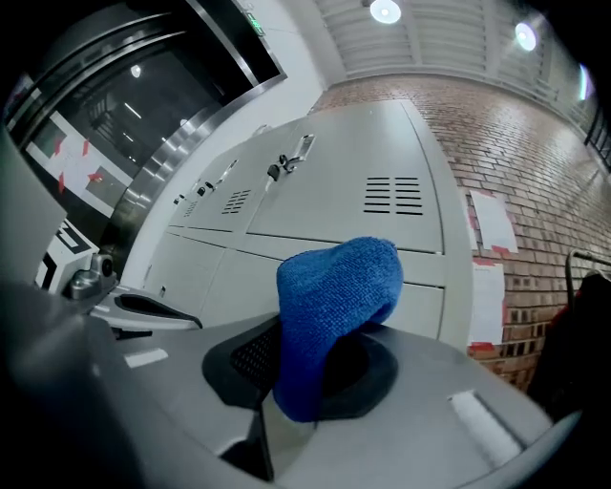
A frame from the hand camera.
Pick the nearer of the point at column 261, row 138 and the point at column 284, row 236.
point at column 284, row 236

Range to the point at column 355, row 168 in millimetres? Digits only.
191

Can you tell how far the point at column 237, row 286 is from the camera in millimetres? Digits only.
182

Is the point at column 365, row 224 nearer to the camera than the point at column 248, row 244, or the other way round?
point at column 365, row 224

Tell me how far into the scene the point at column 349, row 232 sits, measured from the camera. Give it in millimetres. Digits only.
151

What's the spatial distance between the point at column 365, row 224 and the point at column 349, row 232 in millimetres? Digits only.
19

